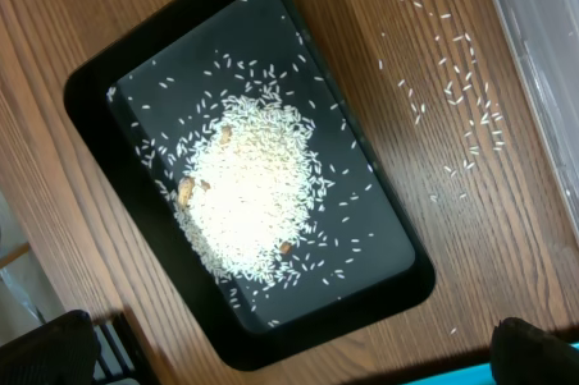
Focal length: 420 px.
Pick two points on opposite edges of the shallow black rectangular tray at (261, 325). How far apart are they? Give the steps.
Real size ≈ 28.9 cm
Opposite edges: (157, 14), (330, 339)
Size in the image = √((330 − 157)² + (339 − 14)²) = 368 px
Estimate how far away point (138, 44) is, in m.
0.315
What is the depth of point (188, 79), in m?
0.330
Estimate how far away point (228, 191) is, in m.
0.345
